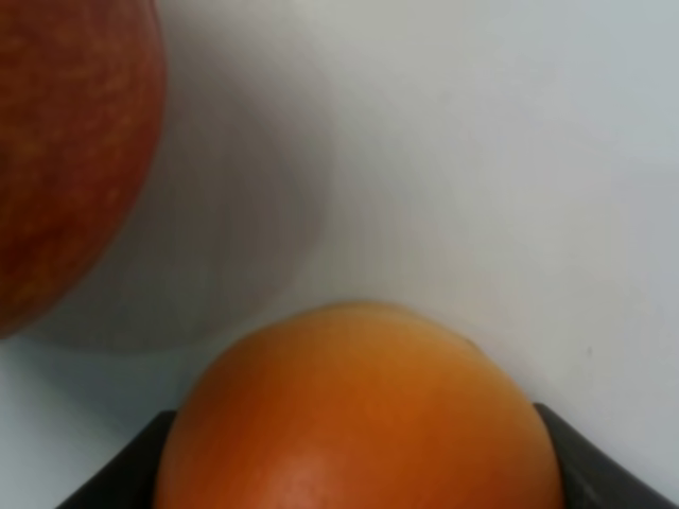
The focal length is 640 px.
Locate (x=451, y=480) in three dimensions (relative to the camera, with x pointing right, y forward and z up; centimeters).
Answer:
(1.3, 7.6, -2.6)

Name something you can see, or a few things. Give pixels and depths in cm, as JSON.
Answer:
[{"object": "orange fruit", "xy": [359, 408], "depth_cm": 7.9}, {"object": "apple", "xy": [64, 147], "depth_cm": 7.0}]

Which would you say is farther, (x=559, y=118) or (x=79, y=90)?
(x=559, y=118)

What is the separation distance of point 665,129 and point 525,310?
3.8 cm

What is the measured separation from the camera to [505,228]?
0.114 meters

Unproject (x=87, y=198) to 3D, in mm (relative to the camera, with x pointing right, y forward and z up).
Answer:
(-30, 76, 7)

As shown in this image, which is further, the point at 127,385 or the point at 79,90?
the point at 127,385

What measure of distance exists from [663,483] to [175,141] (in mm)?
113

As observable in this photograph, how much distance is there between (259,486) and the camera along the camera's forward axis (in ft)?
0.247

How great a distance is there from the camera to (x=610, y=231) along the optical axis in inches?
4.45

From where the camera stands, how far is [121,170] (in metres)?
0.083

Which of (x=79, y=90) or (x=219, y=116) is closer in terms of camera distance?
(x=79, y=90)

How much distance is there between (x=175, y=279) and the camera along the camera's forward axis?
12.0cm

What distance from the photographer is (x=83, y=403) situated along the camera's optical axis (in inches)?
5.02

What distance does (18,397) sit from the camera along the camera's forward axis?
0.419 feet

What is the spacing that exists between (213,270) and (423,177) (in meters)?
0.042

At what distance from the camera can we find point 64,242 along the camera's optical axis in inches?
2.96

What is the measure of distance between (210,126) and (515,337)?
6.7 cm
